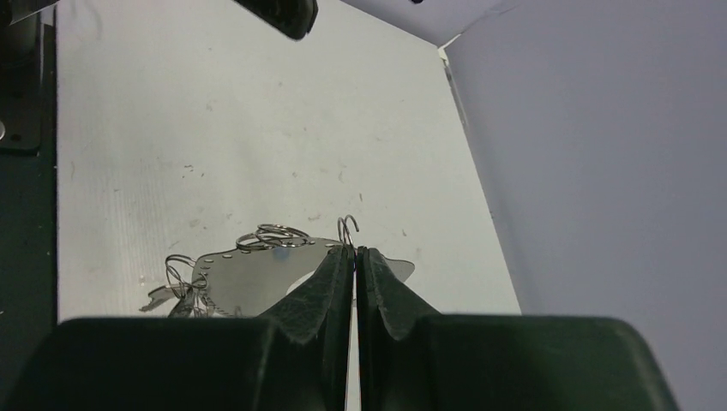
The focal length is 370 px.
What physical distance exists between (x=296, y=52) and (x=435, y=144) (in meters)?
0.314

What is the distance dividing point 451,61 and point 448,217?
0.448 m

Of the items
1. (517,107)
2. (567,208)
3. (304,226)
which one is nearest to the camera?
(304,226)

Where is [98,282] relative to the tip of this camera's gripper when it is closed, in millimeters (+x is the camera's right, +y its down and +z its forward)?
(-215, 46, 156)

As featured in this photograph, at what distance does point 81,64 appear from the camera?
0.355m

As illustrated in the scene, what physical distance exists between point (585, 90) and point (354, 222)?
1.677ft

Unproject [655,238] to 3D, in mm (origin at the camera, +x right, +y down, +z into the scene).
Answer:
(480, 55, 599)

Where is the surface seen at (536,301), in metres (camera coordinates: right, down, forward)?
(0.353, 0.195, 0.746)

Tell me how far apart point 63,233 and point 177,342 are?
1.157 feet

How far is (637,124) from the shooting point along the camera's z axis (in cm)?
61.8

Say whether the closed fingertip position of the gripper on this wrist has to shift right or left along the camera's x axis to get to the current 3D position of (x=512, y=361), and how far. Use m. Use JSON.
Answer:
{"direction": "right", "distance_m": 0.016}

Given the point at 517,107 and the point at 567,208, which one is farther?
the point at 517,107

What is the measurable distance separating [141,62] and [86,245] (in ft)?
0.680

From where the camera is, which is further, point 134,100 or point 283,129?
point 283,129

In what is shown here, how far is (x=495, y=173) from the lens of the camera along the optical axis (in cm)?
81.9

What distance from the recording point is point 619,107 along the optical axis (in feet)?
2.095

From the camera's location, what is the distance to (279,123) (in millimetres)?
490

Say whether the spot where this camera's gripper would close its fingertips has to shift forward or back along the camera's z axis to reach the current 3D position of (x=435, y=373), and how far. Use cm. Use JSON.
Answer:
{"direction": "back", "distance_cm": 11.3}

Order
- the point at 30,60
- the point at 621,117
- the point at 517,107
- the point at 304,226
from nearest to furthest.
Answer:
1. the point at 30,60
2. the point at 304,226
3. the point at 621,117
4. the point at 517,107

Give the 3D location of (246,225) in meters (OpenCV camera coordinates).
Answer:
(-0.126, 0.023, 0.410)

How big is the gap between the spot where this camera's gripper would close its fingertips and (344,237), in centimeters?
34.8

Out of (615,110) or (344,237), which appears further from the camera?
(615,110)

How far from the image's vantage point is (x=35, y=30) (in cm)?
31.4

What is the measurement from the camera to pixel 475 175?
792 millimetres

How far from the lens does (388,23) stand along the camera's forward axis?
0.774m

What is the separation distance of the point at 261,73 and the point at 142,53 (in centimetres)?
14.4

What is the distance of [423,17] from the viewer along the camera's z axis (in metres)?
0.801
